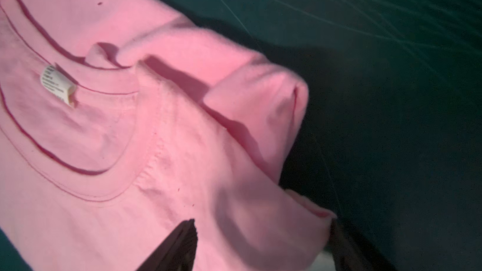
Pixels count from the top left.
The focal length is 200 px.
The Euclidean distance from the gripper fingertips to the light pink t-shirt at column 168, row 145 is 2.9 inches.
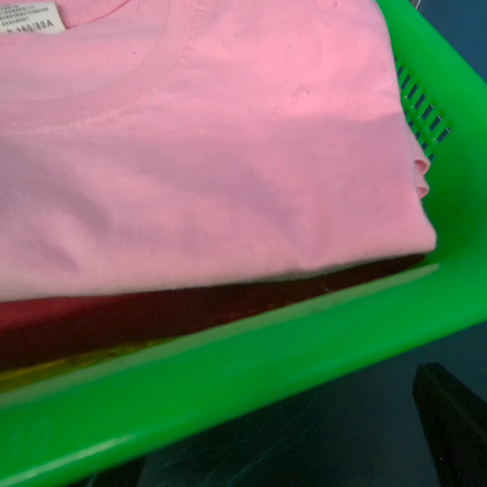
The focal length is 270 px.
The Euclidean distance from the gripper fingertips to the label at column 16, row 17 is 8.6 inches.
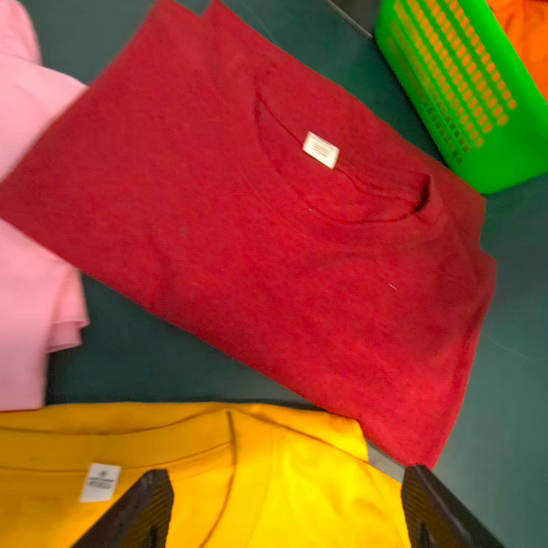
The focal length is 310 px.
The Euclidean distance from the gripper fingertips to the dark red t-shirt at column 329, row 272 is 5.1 inches.
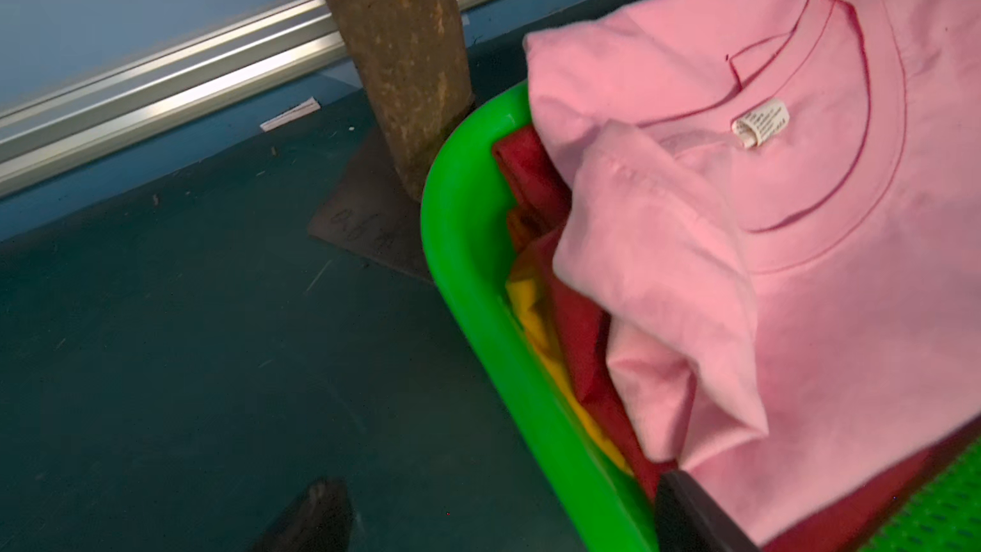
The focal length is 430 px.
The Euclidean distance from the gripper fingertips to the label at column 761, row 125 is 8.0 inches.
